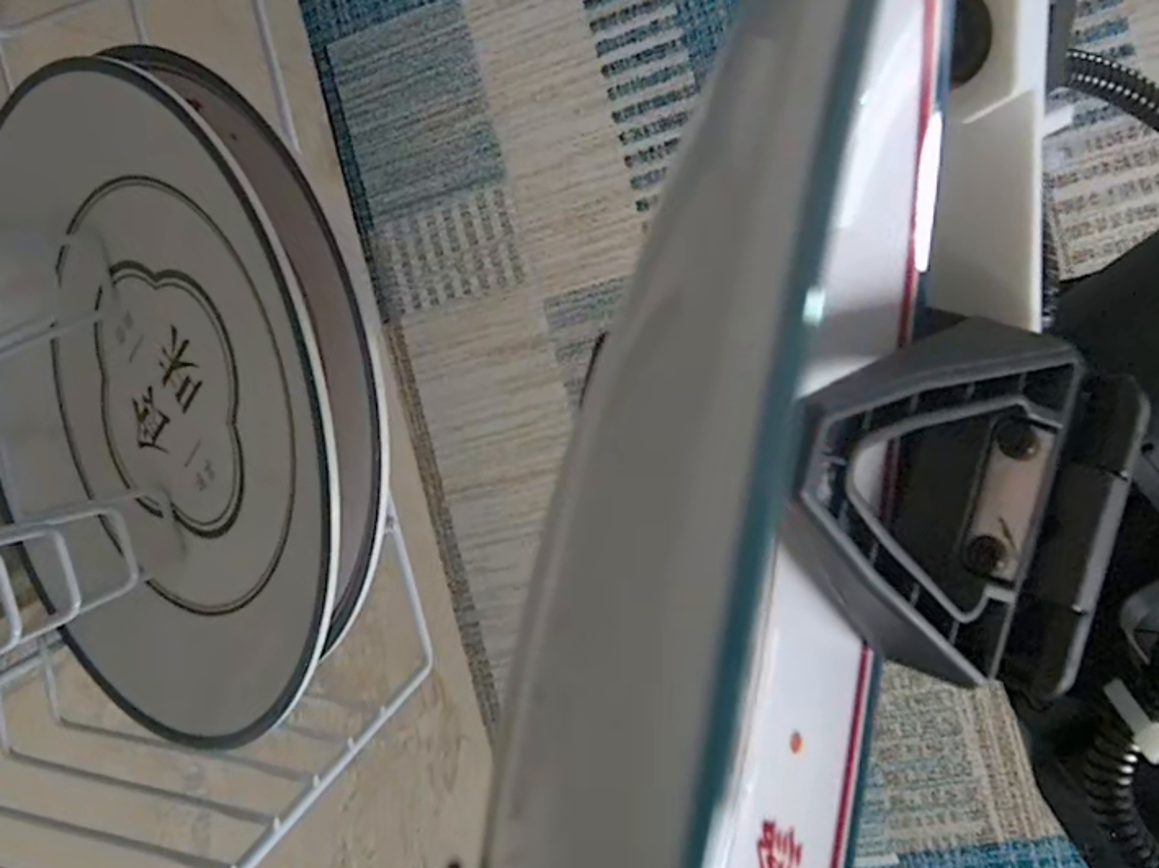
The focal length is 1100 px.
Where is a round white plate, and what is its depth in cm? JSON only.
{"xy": [164, 407], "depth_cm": 34.2}
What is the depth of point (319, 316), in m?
0.302
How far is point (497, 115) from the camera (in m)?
0.777
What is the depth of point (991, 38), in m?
0.238
